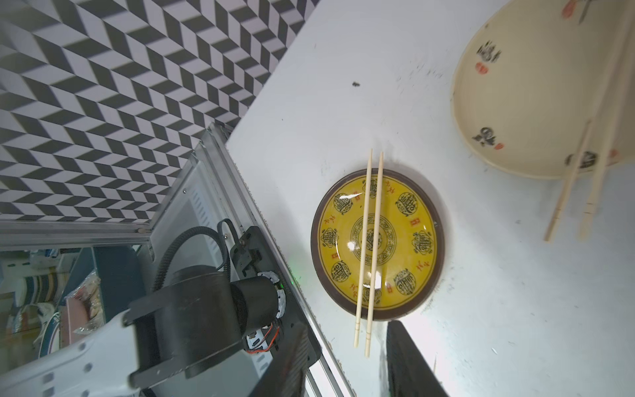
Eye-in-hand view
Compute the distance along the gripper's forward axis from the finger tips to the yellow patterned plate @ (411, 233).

Estimated 134 millimetres.

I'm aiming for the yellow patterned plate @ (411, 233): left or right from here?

My answer: right.

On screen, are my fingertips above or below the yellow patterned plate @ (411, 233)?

The fingertips appear below the yellow patterned plate @ (411, 233) in the image.

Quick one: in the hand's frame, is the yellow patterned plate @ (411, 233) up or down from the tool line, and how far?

It's 39 millimetres down in the gripper's frame.

